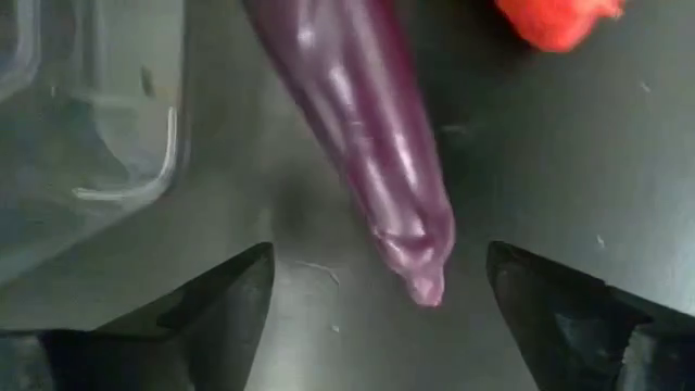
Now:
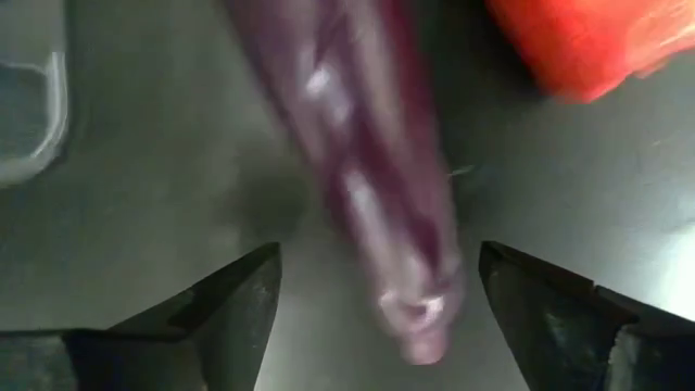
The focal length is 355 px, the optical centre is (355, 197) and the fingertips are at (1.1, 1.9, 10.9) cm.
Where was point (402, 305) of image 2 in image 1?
[403, 241]
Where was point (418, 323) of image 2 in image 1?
[417, 259]
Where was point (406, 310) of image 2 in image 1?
[406, 245]
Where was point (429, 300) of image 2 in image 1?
[424, 239]
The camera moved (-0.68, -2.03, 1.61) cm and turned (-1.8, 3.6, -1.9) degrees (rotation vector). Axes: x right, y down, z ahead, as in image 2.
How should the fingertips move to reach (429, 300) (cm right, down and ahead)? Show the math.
Same point in image 1: (424, 239)
Lens distortion: small
With the camera's turn undone = (424, 239) rotated by (1.8, -3.6, 1.9) degrees = (400, 229)
Disparity in y = 229 - 300 = -71 px
Pixels from centre = 229 - 197 = 32 px
Depth = (focal length * move down - pixels from centre * move ahead) / disparity = (355 * (-2.03) - 32 * 1.61) / (-71) = (-720.65 - 51.52) / (-71) = -772.17 / (-71) = 10.9 cm
Right of the camera = (x - centre x) * depth / focal length = (429 - 355) * 10.9 / 355 = 2.3 cm
Down from the camera = (y - centre y) * depth / focal length = (300 - 197) * 10.9 / 355 = 3.2 cm
Offset = (right, down, depth) - fingertips = (2.3, 3.2, 10.9) - (1.1, 1.9, 10.9) = (1.2, 1.3, 0.0) cm
Between the fingers? maybe
